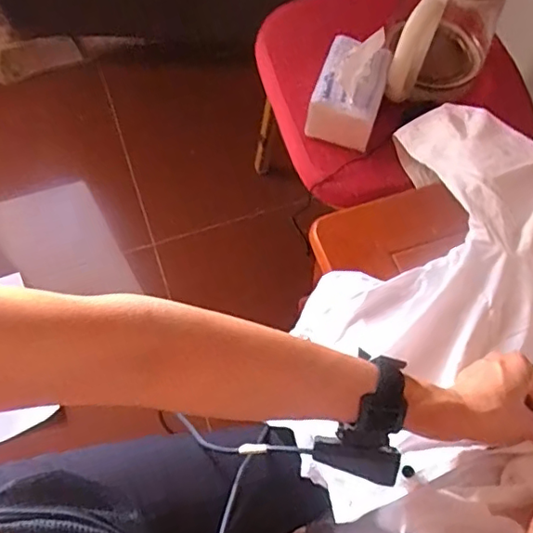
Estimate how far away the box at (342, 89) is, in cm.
78.5
